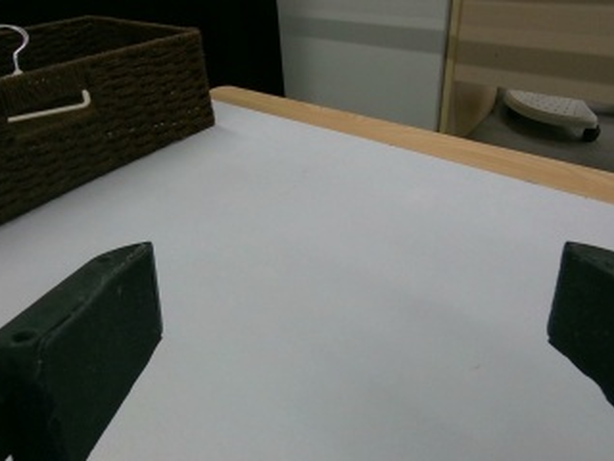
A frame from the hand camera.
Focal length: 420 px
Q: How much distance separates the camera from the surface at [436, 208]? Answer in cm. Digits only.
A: 37.0
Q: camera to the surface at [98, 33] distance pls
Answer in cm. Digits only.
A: 62.5
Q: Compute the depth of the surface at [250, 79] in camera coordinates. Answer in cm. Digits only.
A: 150.5
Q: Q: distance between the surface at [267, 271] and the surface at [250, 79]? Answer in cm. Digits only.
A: 132.4
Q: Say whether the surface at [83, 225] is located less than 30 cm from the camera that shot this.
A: No
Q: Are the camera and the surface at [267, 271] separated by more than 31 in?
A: No
